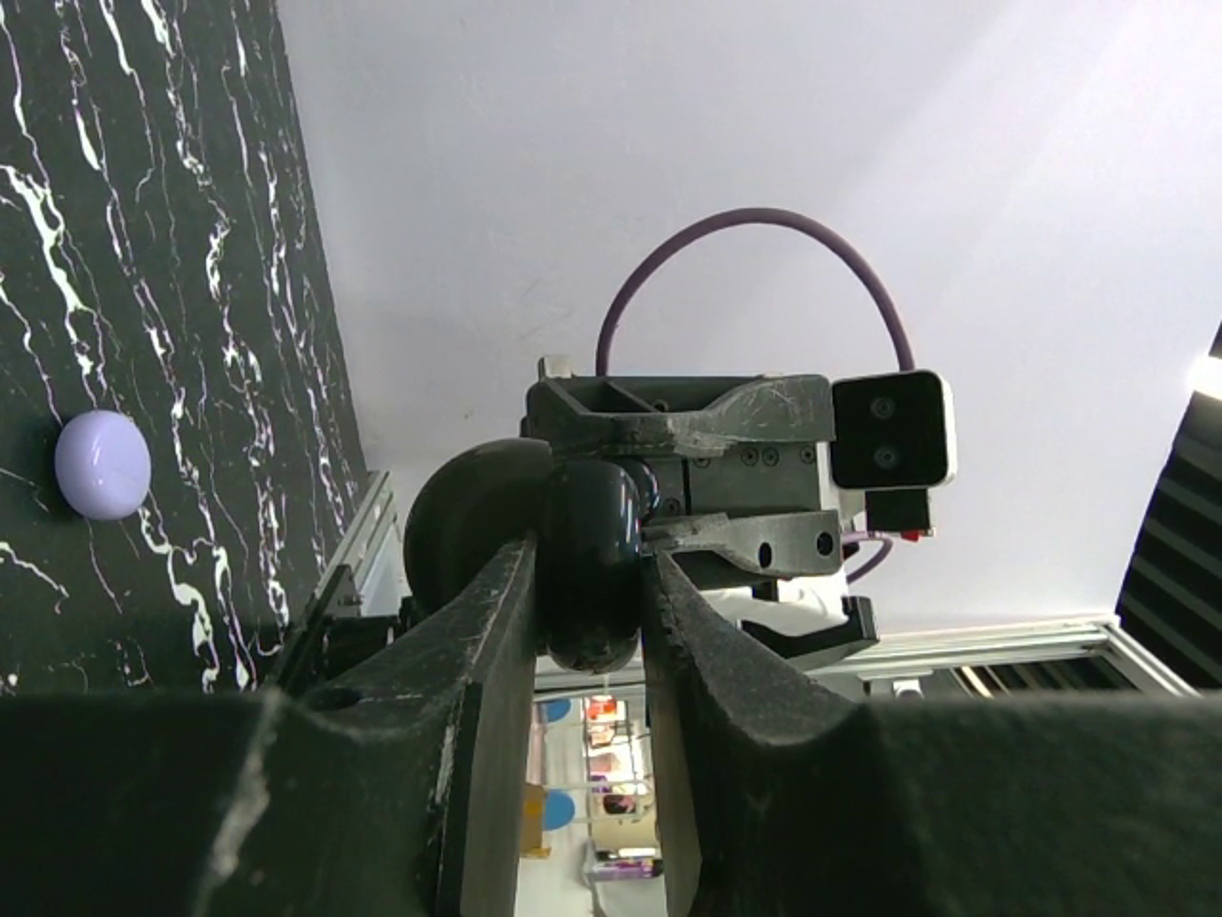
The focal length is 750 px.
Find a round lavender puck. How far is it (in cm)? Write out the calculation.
Location: (102, 465)
Edges: (103, 409), (103, 520)
Apparent size = 520 - 409 = 111 px
Physical size ≈ 4.9 cm
Distance from the camera = focal length * physical size / apparent size = 750 * 4.9 / 111 = 33.1 cm
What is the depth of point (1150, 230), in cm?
76.0
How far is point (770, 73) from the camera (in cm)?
69.9
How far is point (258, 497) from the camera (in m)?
0.524
